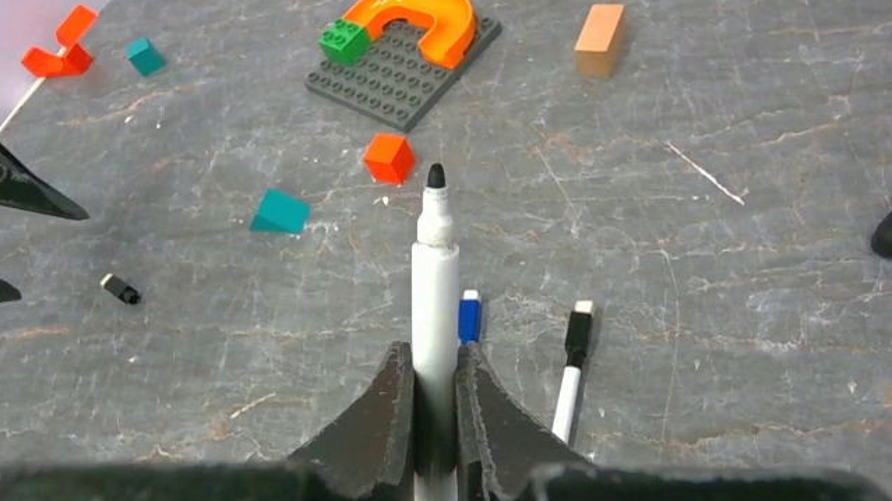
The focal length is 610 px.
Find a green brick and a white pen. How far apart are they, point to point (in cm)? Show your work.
Green brick: at (342, 39), depth ≈ 51.2 cm
White pen: at (433, 250), depth ≈ 11.1 cm
Offset in the image plane ≈ 22.1 cm
Depth offset = 51.2 − 11.1 = 40.1 cm
Distance = √(offset in the image plane² + depth offset²) = √(22.1² + 40.1²) = 45.8 cm
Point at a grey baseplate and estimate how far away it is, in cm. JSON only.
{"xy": [392, 85], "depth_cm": 49.7}
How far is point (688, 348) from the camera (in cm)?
33.1
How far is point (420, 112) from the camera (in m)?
0.476
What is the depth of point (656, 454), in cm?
30.9
